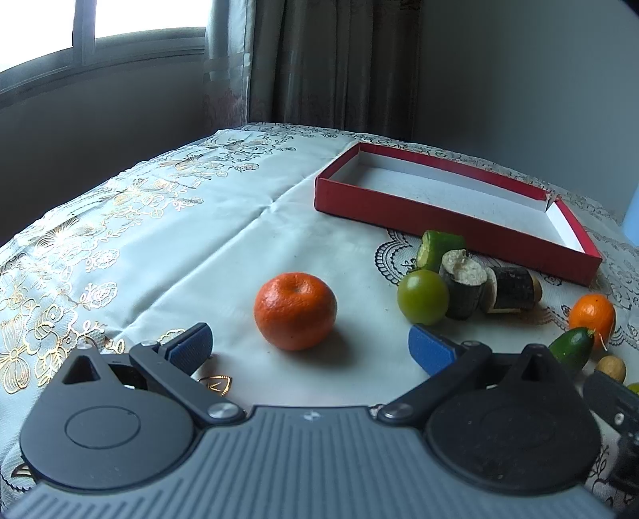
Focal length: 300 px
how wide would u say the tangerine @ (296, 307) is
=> Around 4.4 cm across.
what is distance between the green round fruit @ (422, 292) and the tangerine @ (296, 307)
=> Best guess: 7.5 cm.
